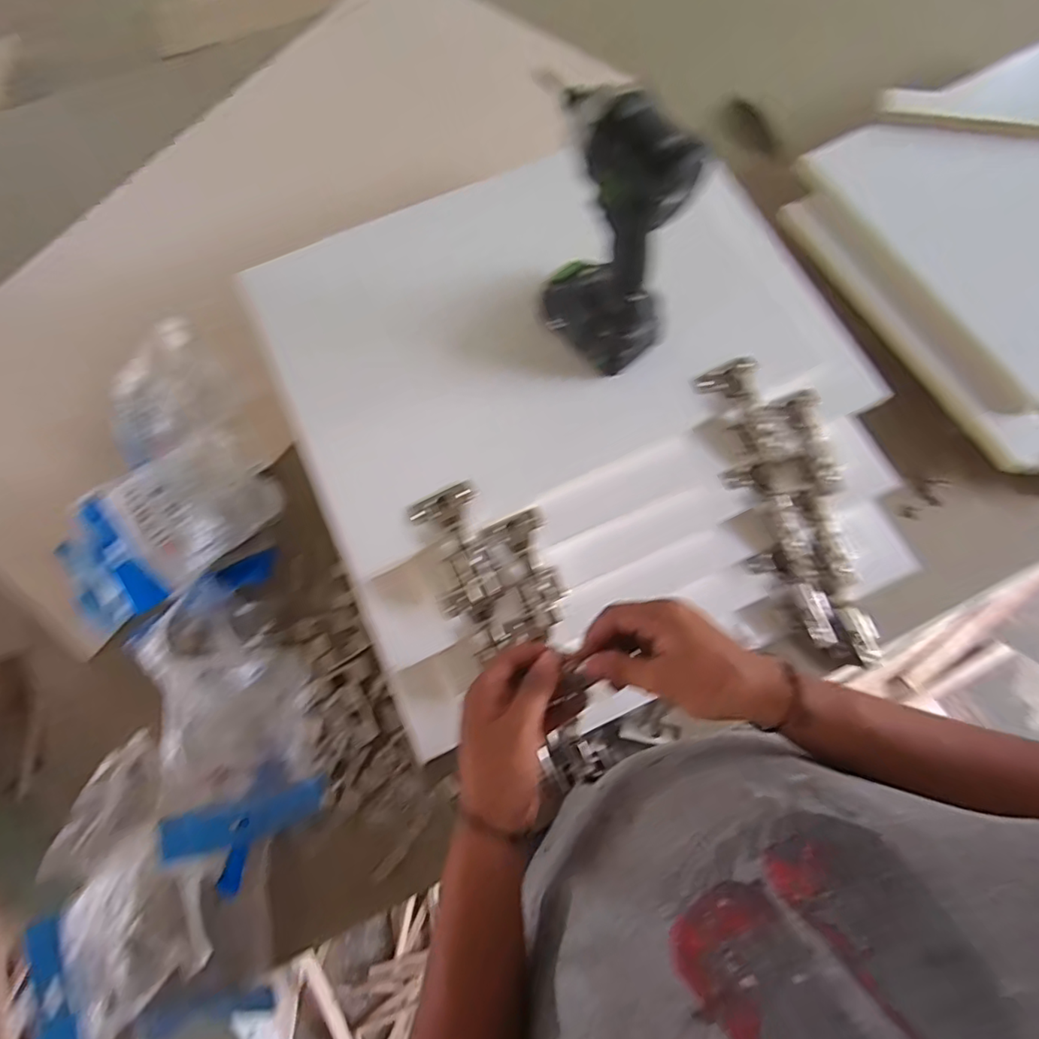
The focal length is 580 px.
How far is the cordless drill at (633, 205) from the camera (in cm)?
50.7
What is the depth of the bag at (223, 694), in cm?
57.3
